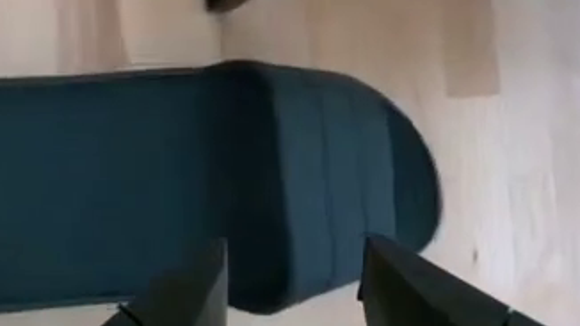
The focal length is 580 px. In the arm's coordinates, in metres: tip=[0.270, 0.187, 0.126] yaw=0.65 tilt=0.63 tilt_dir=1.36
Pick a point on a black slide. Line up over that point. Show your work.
Black slide: at (50, 186)
Spot straight below the gripper: (120, 223)
Offset right in the picture ≈ -0.024 m
Offset up in the picture ≈ 0.013 m
Picture right, in the arm's axes = (cos(yaw), sin(yaw)) = (cos(0.65), sin(0.65)) = (0.796, 0.605)
Picture up, in the arm's axes = (-sin(yaw), cos(yaw)) = (-0.605, 0.796)
Move = offset right × picture right + offset up × picture up = -0.024 × (0.796, 0.605) + 0.013 × (-0.605, 0.796) = (-0.027, -0.004) m
New position = tip + move = (0.270, 0.187) + (-0.027, -0.004) = (0.243, 0.183) m
Length of the move = √((-0.027)² + (-0.004)²) = 0.027 m
Already lined up (within 0.02 m)? 0.027 ≥ 0.02, so no
